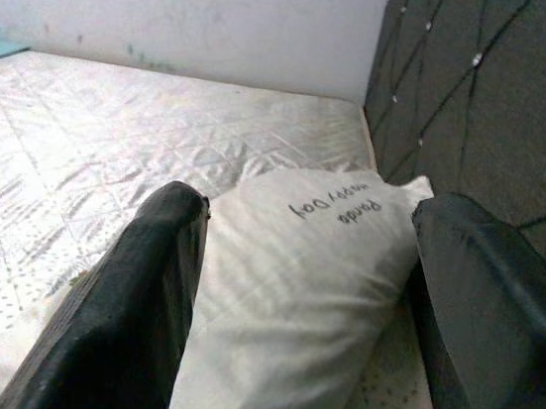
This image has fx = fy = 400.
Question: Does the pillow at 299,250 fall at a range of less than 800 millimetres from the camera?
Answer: Yes

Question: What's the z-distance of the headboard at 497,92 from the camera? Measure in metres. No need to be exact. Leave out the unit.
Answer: 0.46

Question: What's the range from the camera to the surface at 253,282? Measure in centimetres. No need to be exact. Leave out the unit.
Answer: 42

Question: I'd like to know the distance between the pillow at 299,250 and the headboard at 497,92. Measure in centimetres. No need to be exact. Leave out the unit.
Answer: 29

